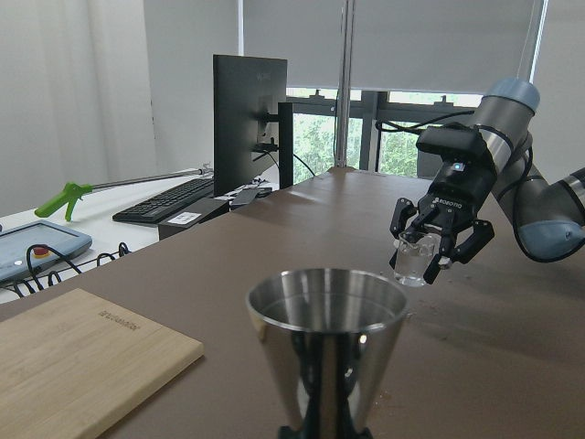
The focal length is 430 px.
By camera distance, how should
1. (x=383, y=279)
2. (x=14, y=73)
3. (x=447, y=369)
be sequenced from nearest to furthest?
(x=383, y=279) < (x=447, y=369) < (x=14, y=73)

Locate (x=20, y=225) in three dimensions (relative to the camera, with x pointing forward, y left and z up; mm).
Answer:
(1138, 731, -9)

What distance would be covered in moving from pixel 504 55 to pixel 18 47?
8.594 feet

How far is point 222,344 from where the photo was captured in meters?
0.523

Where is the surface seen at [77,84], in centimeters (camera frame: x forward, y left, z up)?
(240.2, 122.2, 77.8)

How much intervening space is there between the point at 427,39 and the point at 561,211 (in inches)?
82.40

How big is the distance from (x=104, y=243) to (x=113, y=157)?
1703 millimetres

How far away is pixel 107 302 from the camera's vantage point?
575mm

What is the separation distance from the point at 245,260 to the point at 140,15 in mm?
1977

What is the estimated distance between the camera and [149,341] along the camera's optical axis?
1.625ft

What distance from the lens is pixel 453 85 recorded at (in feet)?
7.822

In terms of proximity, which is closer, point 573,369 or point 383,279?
point 383,279

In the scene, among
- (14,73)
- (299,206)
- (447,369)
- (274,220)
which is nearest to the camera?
(447,369)

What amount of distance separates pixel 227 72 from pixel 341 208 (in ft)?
1.347

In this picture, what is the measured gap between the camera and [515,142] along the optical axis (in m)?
0.575

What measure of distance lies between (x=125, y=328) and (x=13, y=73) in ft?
7.967

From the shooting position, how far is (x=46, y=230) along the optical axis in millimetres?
1050

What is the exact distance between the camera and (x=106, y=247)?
1.023m

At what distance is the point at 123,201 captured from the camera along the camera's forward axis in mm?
1378

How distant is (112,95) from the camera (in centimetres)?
243.1

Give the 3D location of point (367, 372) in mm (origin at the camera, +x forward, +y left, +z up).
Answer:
(120, -21, -43)

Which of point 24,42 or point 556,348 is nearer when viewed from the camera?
point 556,348

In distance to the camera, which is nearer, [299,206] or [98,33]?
[299,206]
